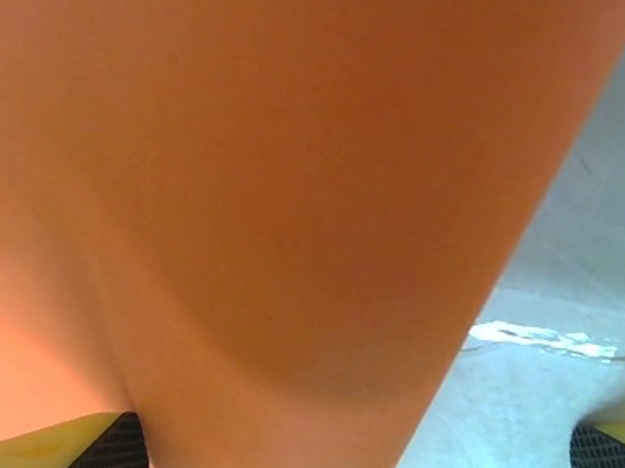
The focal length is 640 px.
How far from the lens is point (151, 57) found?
6.5 cm

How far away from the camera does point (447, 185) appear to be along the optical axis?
0.064m

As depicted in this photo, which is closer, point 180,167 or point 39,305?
point 180,167

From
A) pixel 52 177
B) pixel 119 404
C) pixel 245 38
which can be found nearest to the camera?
pixel 245 38

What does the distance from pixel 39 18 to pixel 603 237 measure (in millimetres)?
64

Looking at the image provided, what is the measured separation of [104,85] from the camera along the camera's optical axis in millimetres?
69

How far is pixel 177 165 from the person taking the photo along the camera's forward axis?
7.2cm

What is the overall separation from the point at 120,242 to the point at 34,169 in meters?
0.014

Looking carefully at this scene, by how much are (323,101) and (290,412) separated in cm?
5.0

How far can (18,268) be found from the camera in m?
0.095

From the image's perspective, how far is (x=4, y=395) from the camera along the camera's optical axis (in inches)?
4.78

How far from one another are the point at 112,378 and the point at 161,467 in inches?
0.85

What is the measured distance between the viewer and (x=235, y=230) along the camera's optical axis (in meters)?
0.075

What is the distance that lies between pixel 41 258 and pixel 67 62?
0.033 meters

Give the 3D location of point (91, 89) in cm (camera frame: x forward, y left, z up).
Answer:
(7.0, 2.4, 1.6)

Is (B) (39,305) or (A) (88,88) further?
(B) (39,305)

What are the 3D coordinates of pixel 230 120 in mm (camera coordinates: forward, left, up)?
(66, 8, 12)

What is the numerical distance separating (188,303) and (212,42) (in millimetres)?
37

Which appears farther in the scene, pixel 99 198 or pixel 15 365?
pixel 15 365

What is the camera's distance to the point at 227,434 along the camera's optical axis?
10.1 centimetres

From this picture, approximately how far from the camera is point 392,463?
0.104 metres

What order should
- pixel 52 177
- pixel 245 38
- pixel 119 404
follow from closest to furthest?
1. pixel 245 38
2. pixel 52 177
3. pixel 119 404

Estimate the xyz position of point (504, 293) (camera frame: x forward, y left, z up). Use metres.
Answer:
(0.074, -0.023, -0.007)
